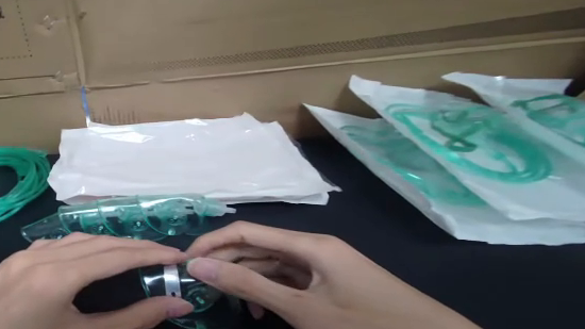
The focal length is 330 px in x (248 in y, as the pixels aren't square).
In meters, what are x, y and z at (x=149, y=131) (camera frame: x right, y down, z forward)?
(-0.156, -0.056, 0.396)

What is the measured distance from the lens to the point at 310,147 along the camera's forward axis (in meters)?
0.502

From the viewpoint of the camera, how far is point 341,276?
20.1cm

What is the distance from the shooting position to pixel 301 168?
15.53 inches

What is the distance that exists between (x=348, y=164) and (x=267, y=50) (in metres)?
0.194

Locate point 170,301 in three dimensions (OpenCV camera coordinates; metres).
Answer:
(-0.057, 0.098, 0.173)

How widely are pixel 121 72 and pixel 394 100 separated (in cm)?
32.3

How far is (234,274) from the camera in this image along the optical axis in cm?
18.9

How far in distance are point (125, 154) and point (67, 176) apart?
7.9 cm

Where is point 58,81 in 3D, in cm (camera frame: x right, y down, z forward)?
(-24.5, -13.4, 32.8)

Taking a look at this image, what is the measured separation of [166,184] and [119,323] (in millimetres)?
190

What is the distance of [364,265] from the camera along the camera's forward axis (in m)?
0.208

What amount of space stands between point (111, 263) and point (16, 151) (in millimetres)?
275

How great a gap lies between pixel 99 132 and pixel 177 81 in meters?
0.122

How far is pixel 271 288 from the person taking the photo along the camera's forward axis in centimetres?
18.8

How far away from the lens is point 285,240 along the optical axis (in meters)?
0.211

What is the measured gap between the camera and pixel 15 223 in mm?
255

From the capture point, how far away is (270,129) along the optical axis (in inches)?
17.90
